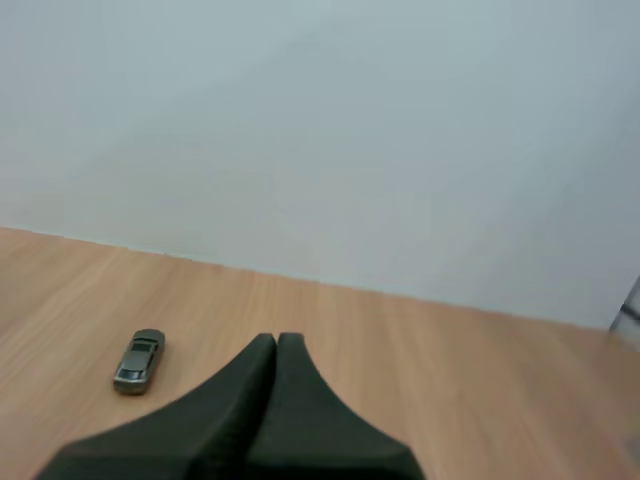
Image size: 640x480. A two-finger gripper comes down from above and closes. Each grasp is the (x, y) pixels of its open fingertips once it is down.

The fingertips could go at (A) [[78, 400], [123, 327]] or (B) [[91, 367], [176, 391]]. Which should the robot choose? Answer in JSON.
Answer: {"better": "B", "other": "misses"}

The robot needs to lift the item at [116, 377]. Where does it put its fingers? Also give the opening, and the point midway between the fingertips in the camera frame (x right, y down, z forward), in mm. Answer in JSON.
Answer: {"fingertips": [[112, 361], [172, 365]], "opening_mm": 48, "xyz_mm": [-148, 98, 318]}

